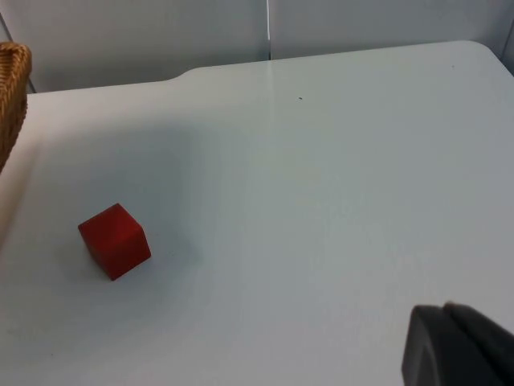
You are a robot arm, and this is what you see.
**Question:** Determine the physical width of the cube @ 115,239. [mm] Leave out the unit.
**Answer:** 57

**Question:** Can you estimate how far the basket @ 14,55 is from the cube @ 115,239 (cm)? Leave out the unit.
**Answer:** 24.6

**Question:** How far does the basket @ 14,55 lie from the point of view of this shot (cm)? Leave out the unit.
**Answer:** 55.4

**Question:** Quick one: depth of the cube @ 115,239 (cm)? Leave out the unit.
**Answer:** 49.7

